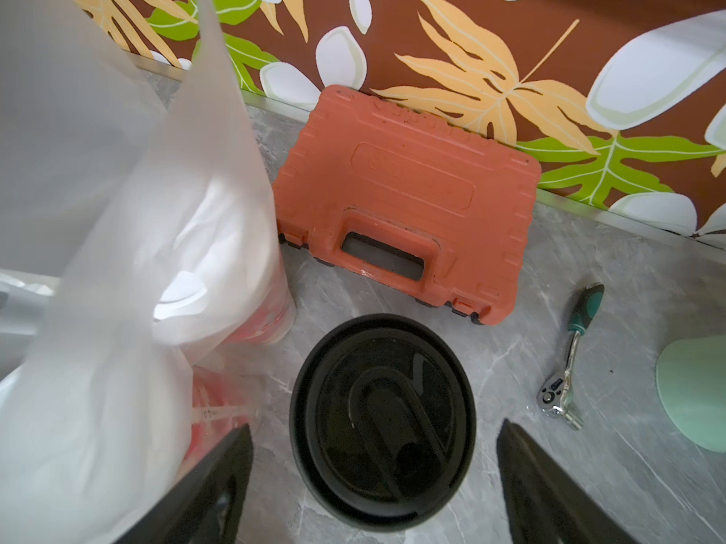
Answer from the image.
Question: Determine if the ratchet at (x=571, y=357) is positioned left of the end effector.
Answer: No

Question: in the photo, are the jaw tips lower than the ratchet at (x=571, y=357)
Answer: Yes

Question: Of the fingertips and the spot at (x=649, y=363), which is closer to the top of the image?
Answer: The spot at (x=649, y=363)

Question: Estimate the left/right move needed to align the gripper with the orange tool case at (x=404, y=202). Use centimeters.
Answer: 3.5 centimeters right

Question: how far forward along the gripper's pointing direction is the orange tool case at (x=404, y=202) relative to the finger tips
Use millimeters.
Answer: 247 millimeters

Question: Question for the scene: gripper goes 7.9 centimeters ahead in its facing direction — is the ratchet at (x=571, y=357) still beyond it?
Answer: Yes

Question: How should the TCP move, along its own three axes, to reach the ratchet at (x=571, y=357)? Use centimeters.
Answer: 20.8 centimeters right, 12.6 centimeters down, 18.3 centimeters forward

